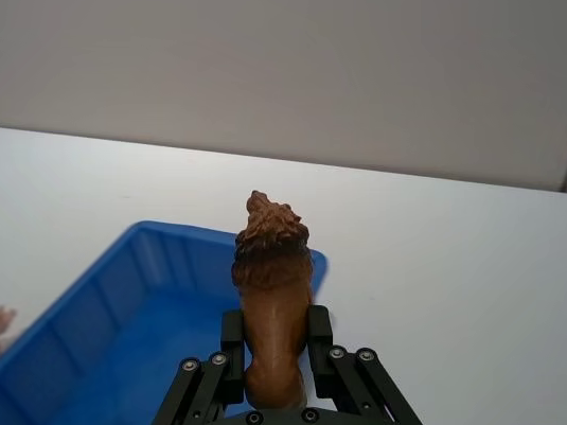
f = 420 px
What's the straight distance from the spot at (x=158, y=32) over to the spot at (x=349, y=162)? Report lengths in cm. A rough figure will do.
~30 centimeters
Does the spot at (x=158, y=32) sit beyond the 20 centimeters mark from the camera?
yes
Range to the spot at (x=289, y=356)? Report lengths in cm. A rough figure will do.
~15 centimeters
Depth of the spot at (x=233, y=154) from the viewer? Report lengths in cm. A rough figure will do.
~59 centimeters
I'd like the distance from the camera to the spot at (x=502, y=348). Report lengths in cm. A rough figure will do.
~33 centimeters
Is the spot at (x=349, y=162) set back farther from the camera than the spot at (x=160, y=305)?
yes
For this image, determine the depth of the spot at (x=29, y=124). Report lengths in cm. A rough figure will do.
~71 centimeters
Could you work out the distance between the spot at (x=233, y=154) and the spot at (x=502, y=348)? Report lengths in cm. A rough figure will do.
~40 centimeters
